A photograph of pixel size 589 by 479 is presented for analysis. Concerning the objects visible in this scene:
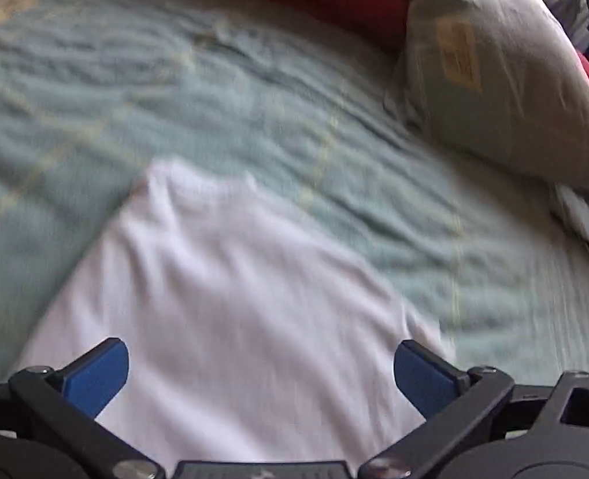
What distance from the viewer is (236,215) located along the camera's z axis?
262 millimetres

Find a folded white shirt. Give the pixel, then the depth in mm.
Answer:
(232, 314), 222 mm

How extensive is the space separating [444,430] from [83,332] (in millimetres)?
169

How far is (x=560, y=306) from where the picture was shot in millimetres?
425

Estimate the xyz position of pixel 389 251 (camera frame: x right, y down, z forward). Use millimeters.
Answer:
(78, 10, 345)

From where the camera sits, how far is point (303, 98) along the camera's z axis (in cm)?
41.8

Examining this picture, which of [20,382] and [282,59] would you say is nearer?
[20,382]

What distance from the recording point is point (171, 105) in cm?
33.6

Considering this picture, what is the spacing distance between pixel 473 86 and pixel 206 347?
0.468 meters

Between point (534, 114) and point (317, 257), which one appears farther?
point (534, 114)

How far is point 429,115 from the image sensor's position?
501 mm

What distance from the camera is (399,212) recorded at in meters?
0.379

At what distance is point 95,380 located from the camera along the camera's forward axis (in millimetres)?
105

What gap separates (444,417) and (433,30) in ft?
1.858

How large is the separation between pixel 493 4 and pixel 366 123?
0.336 meters

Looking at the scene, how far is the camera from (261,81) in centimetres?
41.2

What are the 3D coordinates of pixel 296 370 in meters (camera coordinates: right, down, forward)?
(0.002, 0.069, 0.220)

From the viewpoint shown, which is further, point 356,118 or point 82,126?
point 356,118
